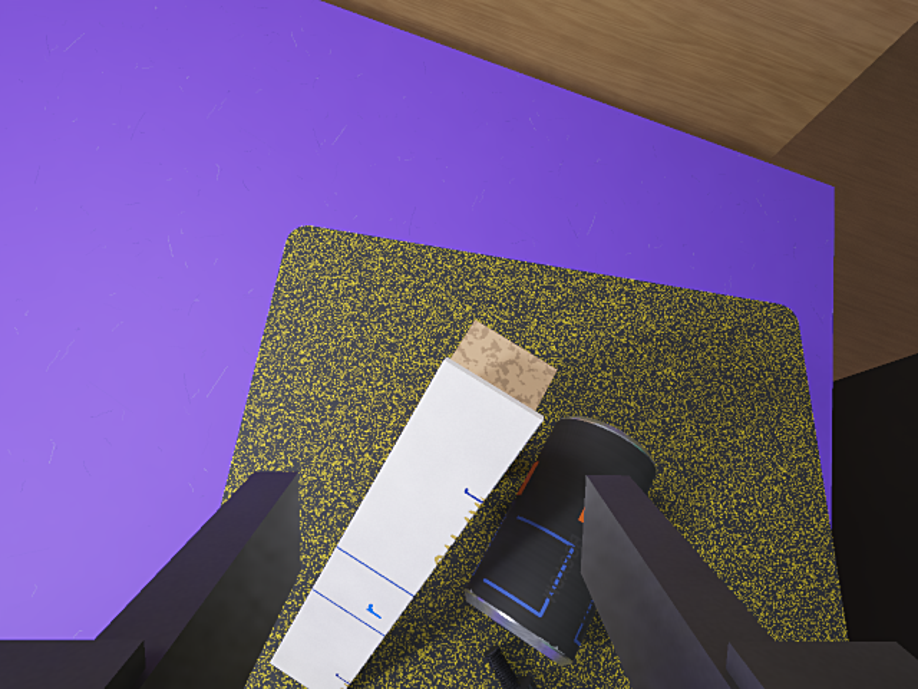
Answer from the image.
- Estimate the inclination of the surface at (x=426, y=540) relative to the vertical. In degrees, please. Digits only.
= 42
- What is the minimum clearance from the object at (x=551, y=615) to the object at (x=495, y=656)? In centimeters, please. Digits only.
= 1.0
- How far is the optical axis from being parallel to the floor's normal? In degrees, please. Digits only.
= 22
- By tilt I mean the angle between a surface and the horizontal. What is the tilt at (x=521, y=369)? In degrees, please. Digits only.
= 0
